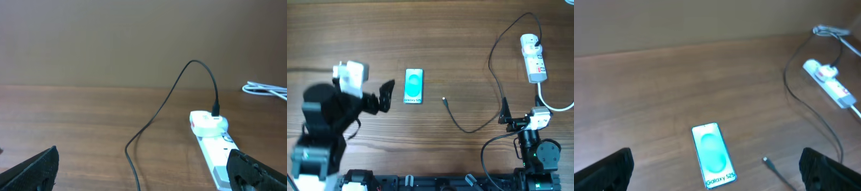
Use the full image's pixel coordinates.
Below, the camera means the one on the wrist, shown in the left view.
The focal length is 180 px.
<question>how much to nudge the hand left or right for the socket @ (213,143)</question>
<answer>right: 13.5 centimetres</answer>
<question>Forward gap along the gripper's pointing direction between gripper tips and the socket @ (213,143)?</question>
<answer>19.5 centimetres</answer>
